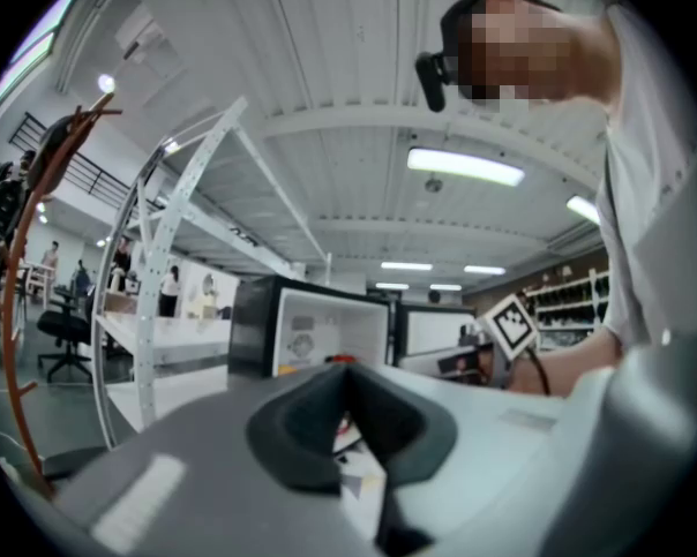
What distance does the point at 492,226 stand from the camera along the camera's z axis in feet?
8.517

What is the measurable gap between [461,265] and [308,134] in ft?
15.480

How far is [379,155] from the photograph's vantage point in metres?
1.636

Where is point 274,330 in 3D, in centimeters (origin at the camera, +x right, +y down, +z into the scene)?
(-13.2, 9.3, 28.7)

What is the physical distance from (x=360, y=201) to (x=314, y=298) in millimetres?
2454

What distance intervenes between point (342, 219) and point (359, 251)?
5.000 feet

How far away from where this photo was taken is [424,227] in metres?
2.866

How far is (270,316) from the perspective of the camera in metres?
0.284

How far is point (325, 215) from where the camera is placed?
2925 millimetres

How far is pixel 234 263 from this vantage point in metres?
0.987

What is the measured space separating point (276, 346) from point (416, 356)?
0.760 ft

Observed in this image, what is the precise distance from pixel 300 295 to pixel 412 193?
7.886 feet

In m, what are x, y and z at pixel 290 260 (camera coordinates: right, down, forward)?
(-0.770, -0.245, 2.220)

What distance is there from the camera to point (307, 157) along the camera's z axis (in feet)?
5.602

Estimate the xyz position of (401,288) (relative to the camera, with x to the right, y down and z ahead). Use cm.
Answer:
(168.7, 33.5, 545.8)

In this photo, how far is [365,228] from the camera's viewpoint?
3068 millimetres

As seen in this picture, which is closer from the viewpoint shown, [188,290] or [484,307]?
[188,290]

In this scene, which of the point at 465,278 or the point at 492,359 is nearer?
the point at 492,359

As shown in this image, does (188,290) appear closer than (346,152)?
No

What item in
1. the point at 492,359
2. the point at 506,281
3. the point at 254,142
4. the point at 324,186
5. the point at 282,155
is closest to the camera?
the point at 492,359

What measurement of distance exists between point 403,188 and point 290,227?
1644mm

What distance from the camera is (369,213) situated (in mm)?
2795

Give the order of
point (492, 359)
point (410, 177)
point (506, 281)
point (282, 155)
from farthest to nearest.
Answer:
point (506, 281), point (410, 177), point (282, 155), point (492, 359)
